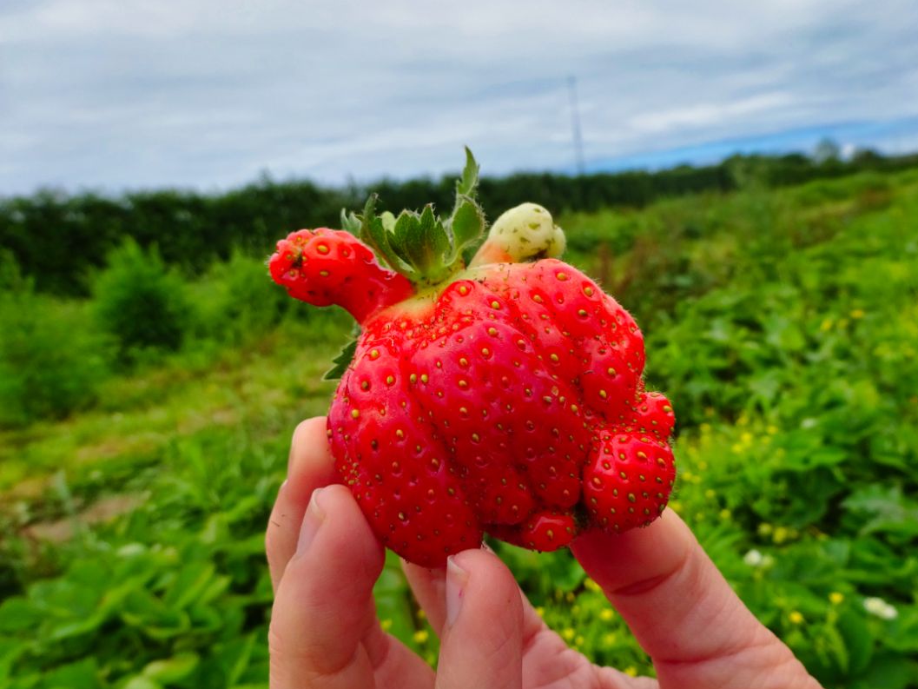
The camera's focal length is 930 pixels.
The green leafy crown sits 6.1 inches from the camera.
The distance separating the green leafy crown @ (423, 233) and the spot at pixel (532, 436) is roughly 1.5 inches.
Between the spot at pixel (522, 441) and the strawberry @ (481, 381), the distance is 0.5 inches.
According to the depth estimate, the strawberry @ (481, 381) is 5.9 inches from the camera.
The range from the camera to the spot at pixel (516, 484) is 6.1 inches.
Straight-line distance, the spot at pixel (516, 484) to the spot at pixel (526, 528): 0.3 inches.
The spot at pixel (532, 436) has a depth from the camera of 5.9 inches.
